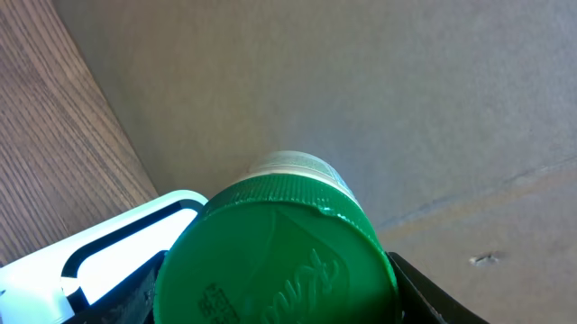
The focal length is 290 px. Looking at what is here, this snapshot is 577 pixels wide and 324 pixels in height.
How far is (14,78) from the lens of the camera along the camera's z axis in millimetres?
227

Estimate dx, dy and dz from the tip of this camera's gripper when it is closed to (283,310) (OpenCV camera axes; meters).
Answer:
(0.000, 0.003, -0.021)

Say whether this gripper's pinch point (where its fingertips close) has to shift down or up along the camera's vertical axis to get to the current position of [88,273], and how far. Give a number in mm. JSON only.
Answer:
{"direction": "down", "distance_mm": 22}

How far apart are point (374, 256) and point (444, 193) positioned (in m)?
0.145

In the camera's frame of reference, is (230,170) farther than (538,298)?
Yes

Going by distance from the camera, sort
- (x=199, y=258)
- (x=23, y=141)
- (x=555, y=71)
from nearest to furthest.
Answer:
(x=199, y=258) → (x=555, y=71) → (x=23, y=141)

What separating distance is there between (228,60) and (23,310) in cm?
19.3

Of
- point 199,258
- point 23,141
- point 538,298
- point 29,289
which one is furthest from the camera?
point 23,141

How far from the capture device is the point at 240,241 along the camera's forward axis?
2.84 inches

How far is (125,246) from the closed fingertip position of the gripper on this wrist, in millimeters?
112

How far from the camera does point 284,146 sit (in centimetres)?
22.9

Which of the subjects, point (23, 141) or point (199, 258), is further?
point (23, 141)

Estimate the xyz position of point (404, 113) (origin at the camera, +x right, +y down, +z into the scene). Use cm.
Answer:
(7.7, -3.1, 19.0)

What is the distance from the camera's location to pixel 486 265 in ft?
0.624

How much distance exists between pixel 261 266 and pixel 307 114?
0.517 feet

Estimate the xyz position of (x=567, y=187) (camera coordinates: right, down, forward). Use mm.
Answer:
(160, 15, 165)

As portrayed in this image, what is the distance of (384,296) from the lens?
74 millimetres

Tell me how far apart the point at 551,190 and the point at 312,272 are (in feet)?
0.578

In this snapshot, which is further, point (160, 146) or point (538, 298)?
point (160, 146)

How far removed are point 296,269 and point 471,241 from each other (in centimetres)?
17.0

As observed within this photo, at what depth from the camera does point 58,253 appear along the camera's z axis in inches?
5.61

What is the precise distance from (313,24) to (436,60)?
84mm

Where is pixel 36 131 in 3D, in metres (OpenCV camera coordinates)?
(-0.191, -0.022, 0.221)

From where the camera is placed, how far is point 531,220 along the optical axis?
0.175 meters

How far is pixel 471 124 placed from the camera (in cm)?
17.7

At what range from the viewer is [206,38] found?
23.7cm

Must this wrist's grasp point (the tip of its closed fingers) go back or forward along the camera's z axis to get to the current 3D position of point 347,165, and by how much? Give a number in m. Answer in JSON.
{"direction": "forward", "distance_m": 0.118}
